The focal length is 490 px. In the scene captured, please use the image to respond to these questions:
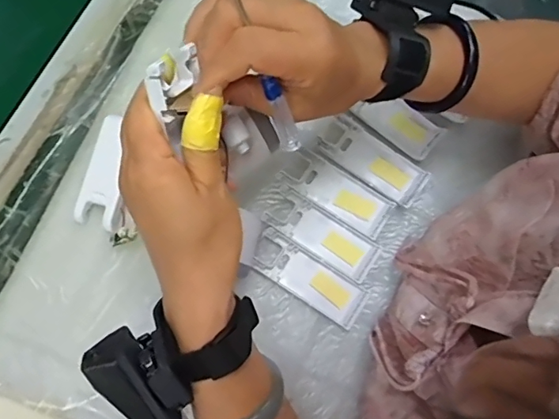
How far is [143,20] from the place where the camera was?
0.48 m

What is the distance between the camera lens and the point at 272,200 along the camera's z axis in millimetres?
441

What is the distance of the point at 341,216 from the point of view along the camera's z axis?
0.45m

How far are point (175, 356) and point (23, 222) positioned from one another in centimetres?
25.6

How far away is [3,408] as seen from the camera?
0.41m

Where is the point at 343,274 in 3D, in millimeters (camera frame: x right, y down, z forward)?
(57, 58, 435)

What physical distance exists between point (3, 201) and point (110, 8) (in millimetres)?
213

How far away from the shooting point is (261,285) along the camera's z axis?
17.28 inches

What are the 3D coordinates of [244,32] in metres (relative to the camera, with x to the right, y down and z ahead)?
(-0.018, -0.090, 0.247)

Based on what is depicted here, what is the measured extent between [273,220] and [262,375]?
0.16 metres

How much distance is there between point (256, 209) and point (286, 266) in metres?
0.06

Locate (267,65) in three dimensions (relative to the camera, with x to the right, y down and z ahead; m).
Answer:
(-0.006, -0.075, 0.252)

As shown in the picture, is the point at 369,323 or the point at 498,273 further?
the point at 369,323

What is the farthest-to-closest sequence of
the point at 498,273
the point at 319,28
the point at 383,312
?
the point at 383,312 → the point at 498,273 → the point at 319,28

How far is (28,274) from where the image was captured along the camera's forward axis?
17.20 inches

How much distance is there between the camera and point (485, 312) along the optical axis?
280mm

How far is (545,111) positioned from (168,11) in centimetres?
34.5

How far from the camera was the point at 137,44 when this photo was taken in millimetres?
470

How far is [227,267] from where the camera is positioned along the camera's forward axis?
0.27 m

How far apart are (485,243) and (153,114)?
23.4cm

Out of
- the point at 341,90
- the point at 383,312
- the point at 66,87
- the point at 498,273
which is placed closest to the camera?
the point at 341,90

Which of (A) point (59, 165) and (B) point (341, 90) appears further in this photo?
(A) point (59, 165)

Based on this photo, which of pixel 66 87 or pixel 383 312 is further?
pixel 66 87
